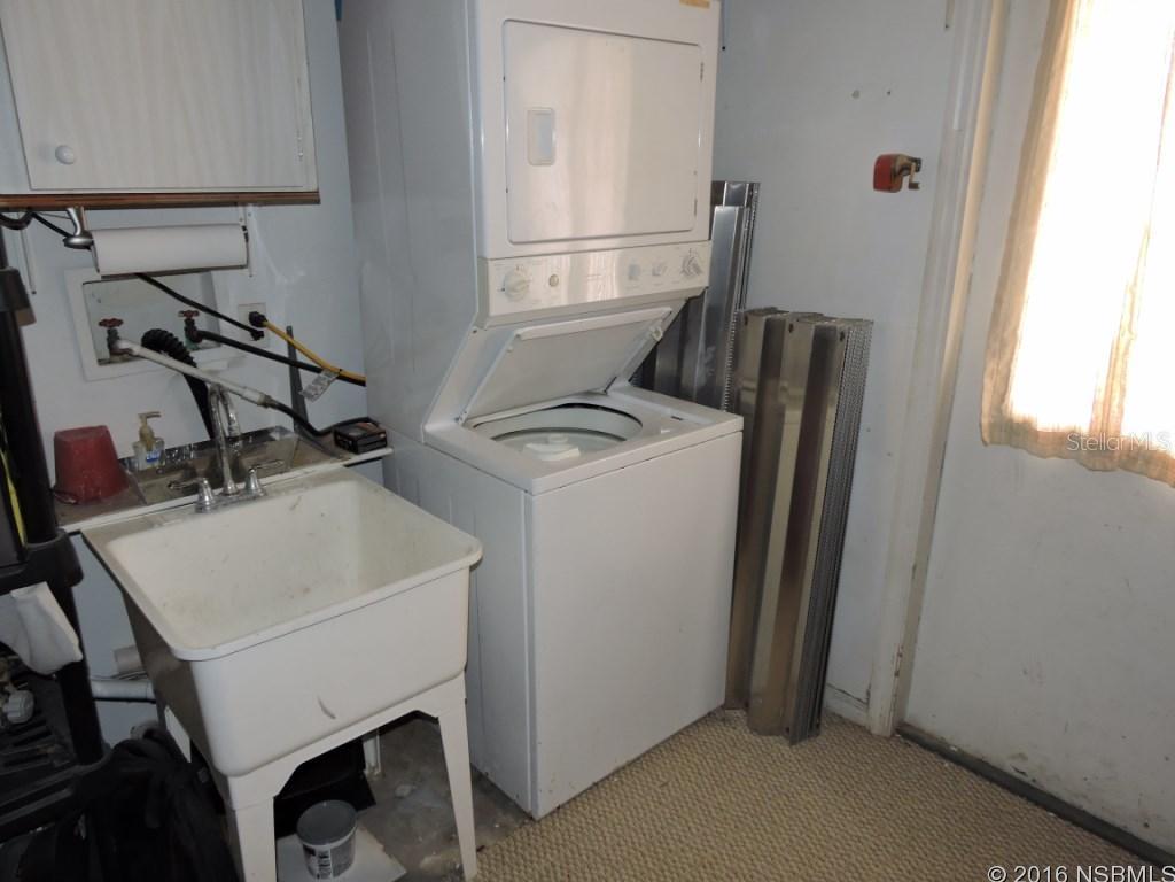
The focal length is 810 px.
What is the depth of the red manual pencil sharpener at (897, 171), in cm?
187.0
